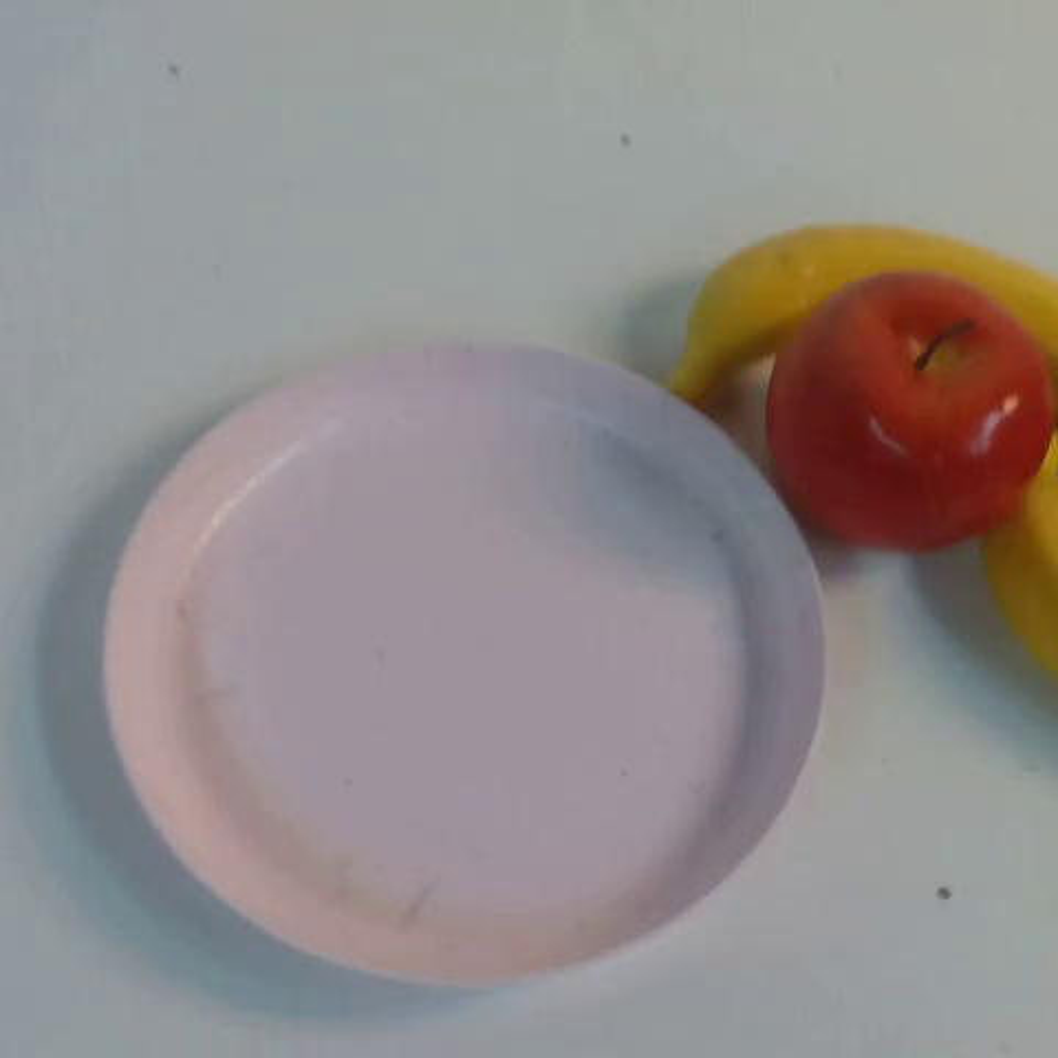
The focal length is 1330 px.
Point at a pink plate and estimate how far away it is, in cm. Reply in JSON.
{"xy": [463, 660], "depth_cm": 35.5}
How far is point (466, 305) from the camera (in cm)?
41.3
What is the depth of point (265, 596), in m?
0.355
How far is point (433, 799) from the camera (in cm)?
33.6
